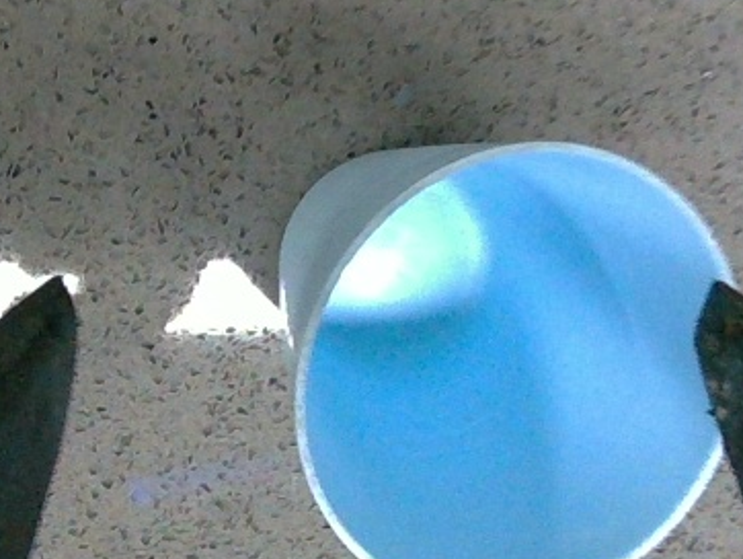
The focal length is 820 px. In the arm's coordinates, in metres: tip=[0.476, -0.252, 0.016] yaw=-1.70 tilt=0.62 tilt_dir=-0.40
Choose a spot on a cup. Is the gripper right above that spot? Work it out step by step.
Cup: pixel (501, 377)
Where the gripper would land: (258, 264)
Gap right in the picture ≈ 0.050 m
Gap up in the picture ≈ -0.023 m
Picture right, in the arm's axes = (cos(yaw), sin(yaw)) = (cos(-1.70), sin(-1.70)) = (-0.129, -0.992)
Picture up, in the arm's axes = (-sin(yaw), cos(yaw)) = (0.992, -0.129)
Move = gap right × picture right + gap up × picture up = 0.050 × (-0.129, -0.992) + (-0.023) × (0.992, -0.129) = (-0.029, -0.047) m
Goal = tip + move = (0.476, -0.252) + (-0.029, -0.047) = (0.447, -0.299) m
Length of the move = √((-0.029)² + (-0.047)²) = 0.055 m
Lined up (within 0.02 m)? 0.055 ≥ 0.02, so no
